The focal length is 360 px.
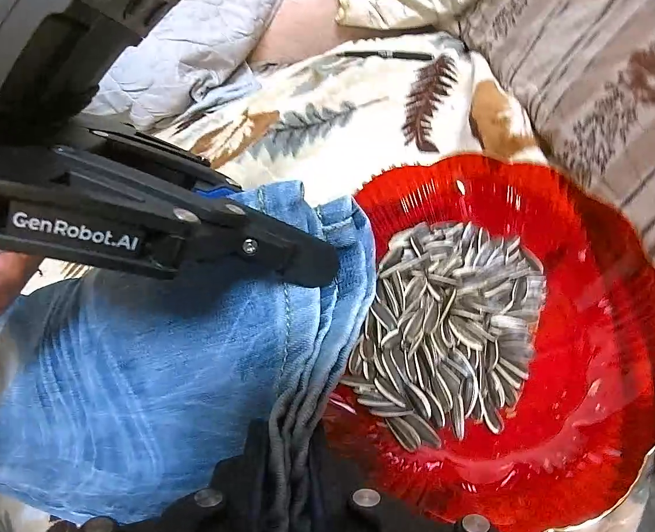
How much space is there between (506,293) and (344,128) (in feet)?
0.783

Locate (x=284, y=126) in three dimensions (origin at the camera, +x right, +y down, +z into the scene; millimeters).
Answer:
(-43, -158, 379)

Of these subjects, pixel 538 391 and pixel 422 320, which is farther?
pixel 422 320

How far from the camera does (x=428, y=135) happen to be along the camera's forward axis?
309mm

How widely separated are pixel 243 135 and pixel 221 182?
27.4 cm

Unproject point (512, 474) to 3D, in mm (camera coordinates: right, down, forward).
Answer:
(92, 92, 133)

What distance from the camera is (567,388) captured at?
149 millimetres

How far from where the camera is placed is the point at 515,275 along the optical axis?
0.194 m

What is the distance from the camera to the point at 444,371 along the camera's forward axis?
0.563ft

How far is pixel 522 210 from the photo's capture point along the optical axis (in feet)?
0.675

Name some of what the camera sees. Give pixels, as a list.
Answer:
- pants (136, 366)
- shiny red dish (613, 366)

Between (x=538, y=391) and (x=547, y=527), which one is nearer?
(x=547, y=527)

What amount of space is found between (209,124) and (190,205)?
0.399 m

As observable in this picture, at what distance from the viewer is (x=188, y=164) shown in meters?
0.147

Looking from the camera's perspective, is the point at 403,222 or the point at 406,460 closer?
the point at 406,460

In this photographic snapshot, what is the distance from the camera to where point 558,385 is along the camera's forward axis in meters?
0.151

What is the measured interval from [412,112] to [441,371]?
0.272 m

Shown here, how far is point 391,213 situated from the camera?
0.220 m
